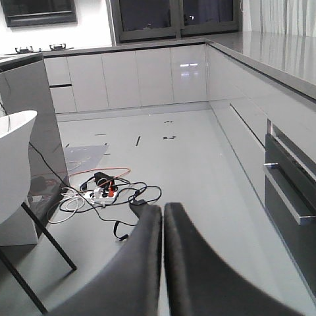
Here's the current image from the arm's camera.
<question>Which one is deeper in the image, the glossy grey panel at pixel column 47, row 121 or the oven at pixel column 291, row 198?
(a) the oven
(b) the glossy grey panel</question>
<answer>b</answer>
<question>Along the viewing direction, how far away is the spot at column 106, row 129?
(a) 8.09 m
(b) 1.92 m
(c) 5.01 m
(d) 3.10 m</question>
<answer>d</answer>
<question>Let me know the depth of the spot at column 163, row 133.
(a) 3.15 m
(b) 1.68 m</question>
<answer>a</answer>
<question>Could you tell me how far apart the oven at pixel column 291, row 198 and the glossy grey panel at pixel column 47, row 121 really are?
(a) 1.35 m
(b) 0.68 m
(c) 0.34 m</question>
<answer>a</answer>
